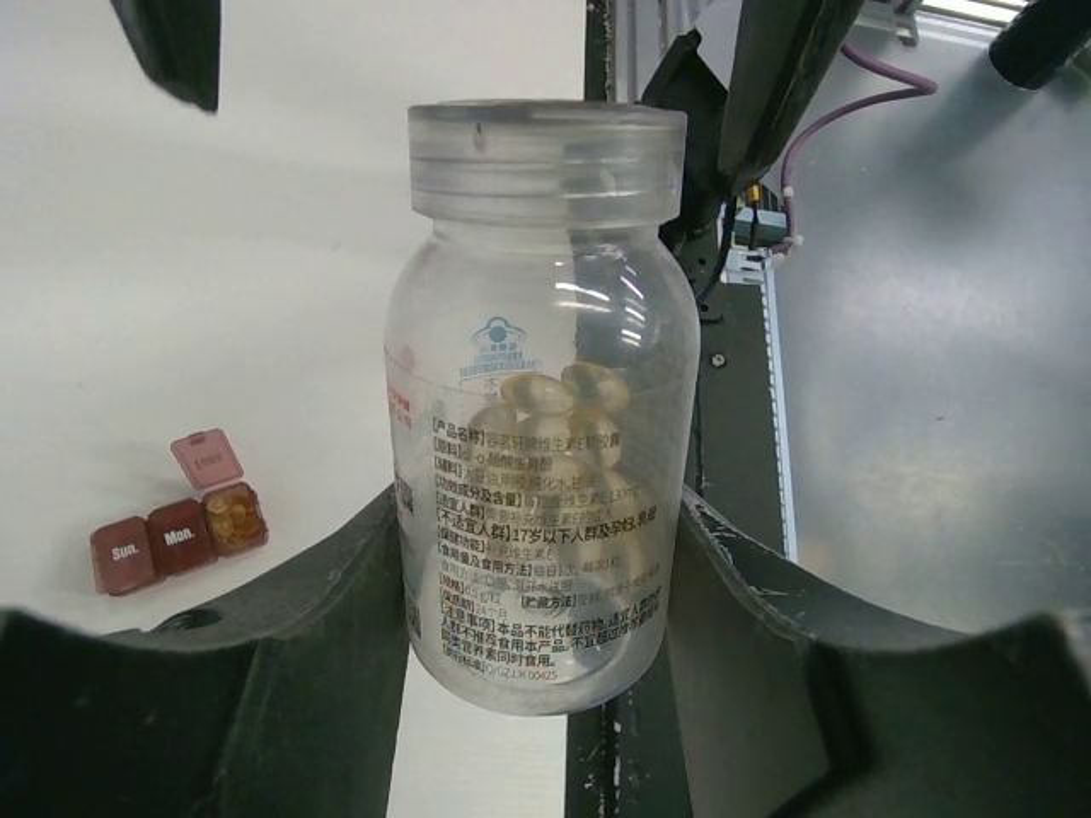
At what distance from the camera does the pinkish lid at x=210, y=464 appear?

37.4 cm

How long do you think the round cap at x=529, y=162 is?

3.8 cm

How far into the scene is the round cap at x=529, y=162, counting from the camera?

8.3 cm

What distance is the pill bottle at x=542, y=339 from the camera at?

9.0 cm

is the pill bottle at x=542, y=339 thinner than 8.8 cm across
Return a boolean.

true

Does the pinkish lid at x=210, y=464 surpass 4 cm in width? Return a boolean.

false

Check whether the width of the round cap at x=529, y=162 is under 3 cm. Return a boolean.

true

